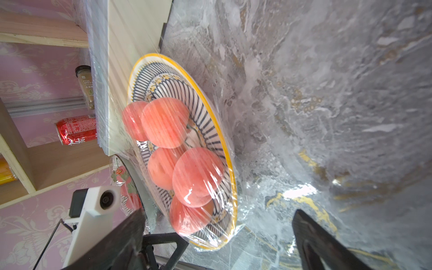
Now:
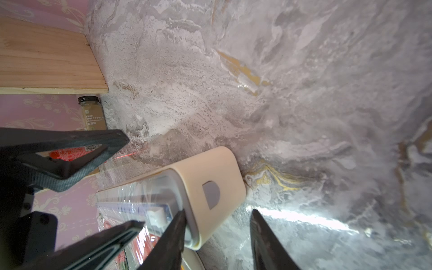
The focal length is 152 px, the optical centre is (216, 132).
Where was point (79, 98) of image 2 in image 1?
[77, 68]
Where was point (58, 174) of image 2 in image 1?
moved
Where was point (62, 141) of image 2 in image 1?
moved
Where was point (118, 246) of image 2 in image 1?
moved
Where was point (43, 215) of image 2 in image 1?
moved
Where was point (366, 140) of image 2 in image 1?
out of view
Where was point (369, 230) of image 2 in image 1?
out of view
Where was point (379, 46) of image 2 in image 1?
out of view
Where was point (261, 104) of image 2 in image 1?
out of view
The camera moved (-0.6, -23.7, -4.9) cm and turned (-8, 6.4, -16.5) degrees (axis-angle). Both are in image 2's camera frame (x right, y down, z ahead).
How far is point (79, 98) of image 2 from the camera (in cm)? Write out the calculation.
Match in image 1: (77, 68)
Lens distortion: small, but non-square pixels can throw off triangulation
Depth ~ 38.2 cm
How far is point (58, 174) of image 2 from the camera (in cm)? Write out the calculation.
Match in image 1: it moved, so can't triangulate
Depth ~ 12.1 cm
